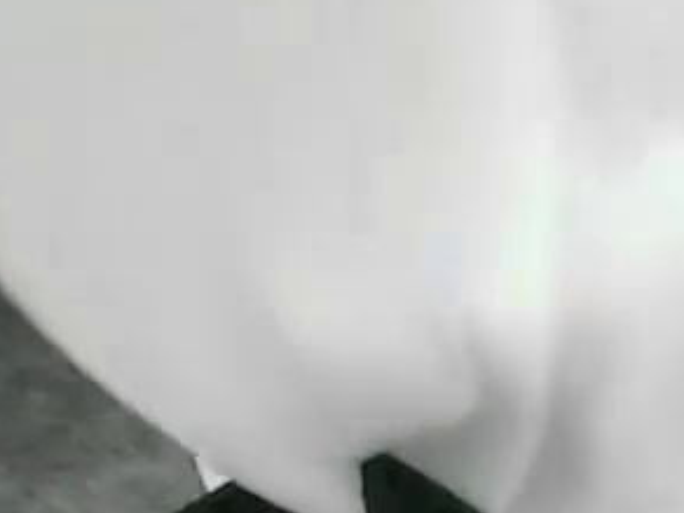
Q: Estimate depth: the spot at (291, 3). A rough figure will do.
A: Close to 3 in.
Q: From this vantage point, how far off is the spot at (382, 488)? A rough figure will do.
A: Somewhere near 4 in.
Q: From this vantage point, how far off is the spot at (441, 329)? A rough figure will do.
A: 4 in.
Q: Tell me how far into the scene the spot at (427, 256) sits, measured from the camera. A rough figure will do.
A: It's roughly 4 in from the lens.
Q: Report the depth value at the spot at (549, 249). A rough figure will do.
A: I'd say 4 in.
